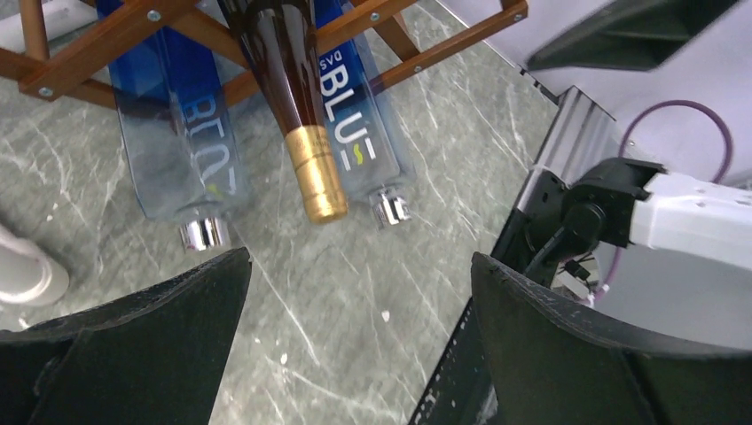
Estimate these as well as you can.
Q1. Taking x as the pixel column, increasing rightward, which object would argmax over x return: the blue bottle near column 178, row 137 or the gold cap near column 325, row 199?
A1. the gold cap

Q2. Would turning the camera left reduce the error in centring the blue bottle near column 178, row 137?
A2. yes

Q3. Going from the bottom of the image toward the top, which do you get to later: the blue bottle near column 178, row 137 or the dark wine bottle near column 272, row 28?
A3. the dark wine bottle

